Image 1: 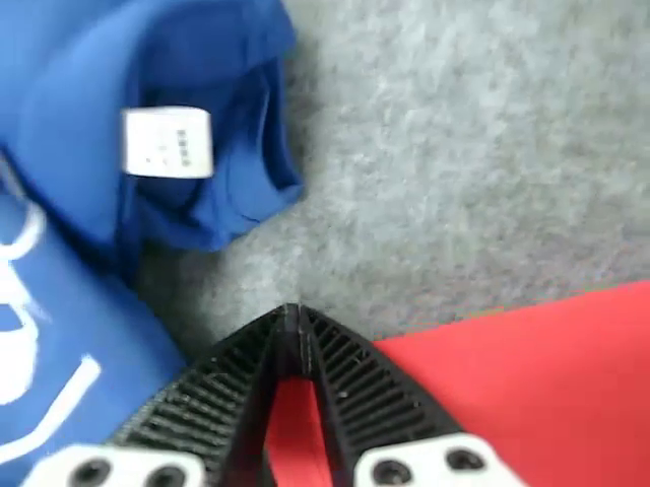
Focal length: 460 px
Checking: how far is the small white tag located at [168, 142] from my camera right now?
Looks like 3.4 in.
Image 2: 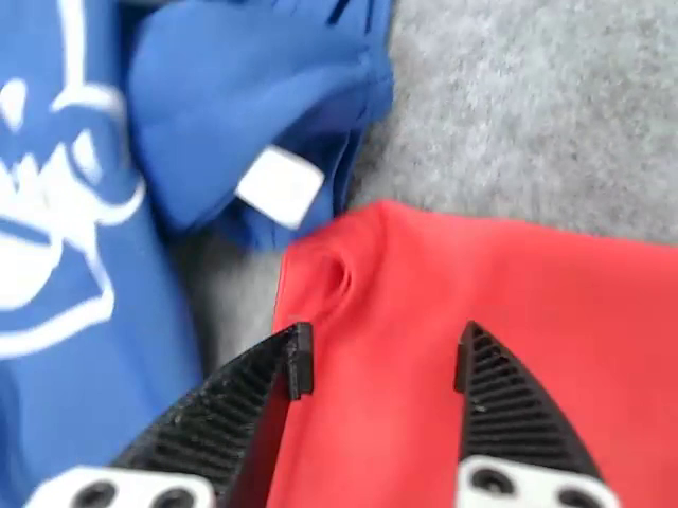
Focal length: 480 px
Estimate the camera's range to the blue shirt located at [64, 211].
4.5 in or so.
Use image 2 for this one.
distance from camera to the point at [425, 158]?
That's 5.8 in.
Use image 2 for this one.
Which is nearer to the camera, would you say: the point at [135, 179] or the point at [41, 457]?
The point at [135, 179] sits closer.
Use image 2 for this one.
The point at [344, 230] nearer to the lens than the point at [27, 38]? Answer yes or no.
no
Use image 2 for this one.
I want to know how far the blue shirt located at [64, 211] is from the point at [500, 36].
Roughly 5.0 in in a straight line.
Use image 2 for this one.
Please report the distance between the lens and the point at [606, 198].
5.9 in or so.
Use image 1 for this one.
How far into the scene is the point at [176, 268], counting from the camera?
Its depth is about 5.1 in.
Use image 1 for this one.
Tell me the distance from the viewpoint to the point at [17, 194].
It's 3.6 in away.
